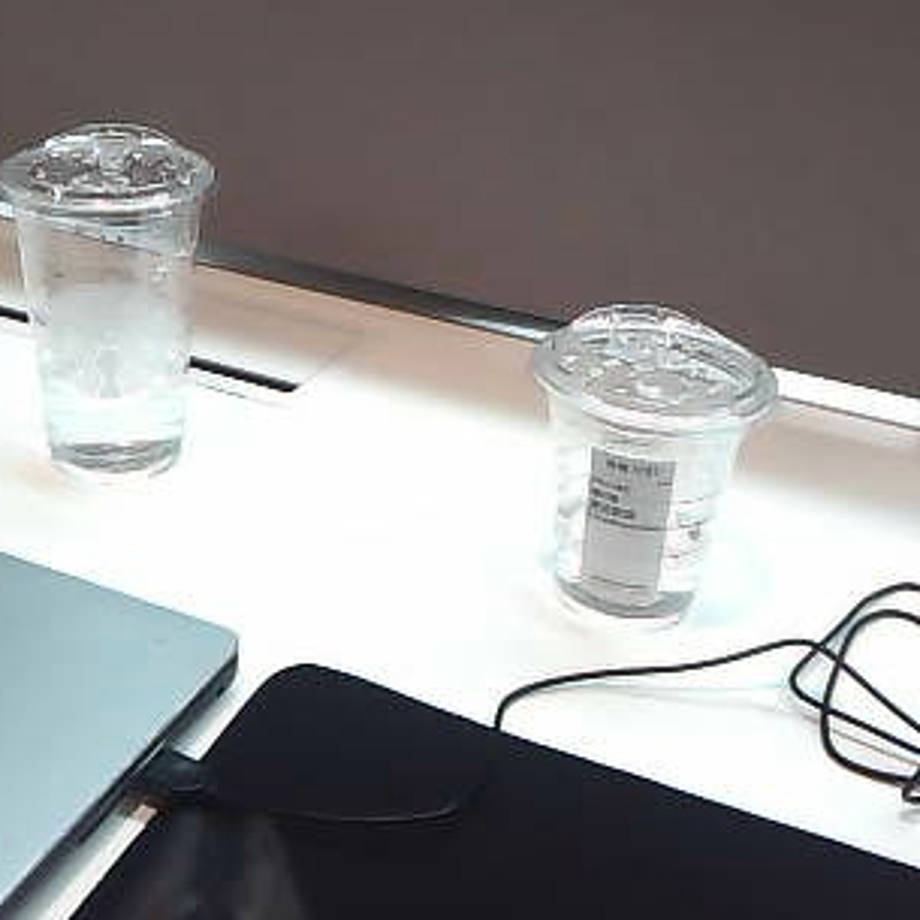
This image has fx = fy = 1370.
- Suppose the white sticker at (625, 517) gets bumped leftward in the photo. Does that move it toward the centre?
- Yes
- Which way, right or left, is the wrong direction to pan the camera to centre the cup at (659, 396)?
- Left
